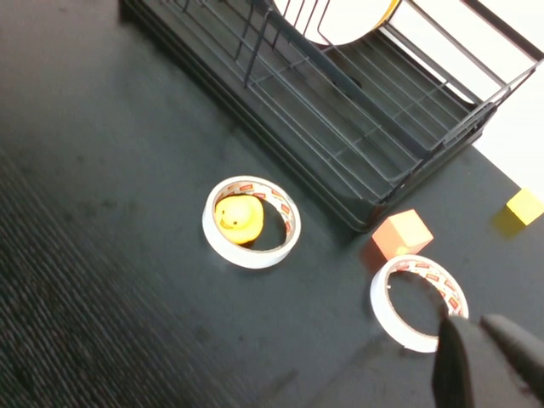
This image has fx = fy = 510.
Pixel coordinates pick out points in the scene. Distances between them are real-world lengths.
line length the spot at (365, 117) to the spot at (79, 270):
369 mm
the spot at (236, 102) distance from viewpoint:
567 mm
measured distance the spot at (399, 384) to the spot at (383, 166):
243 mm
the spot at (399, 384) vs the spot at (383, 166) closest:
the spot at (399, 384)
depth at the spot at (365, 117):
617 mm
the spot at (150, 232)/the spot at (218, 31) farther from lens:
the spot at (218, 31)
